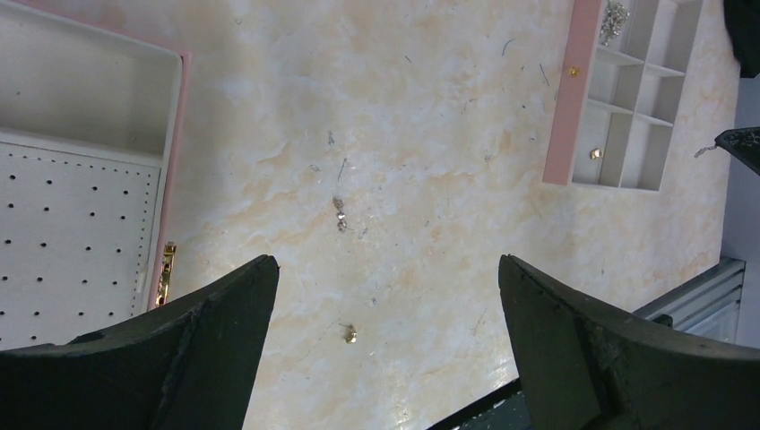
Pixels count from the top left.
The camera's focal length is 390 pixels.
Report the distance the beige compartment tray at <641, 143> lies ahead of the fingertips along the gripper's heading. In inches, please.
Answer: 11.1 in from the fingertips.
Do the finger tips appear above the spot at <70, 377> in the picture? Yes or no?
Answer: Yes.
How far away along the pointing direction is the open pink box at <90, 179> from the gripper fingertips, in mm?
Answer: 42 mm along the approach axis.
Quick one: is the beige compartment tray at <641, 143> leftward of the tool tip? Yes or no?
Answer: no
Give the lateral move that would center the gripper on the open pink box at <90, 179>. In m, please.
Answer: It's 0.134 m left.
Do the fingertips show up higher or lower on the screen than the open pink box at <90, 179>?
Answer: The fingertips are lower in the picture.
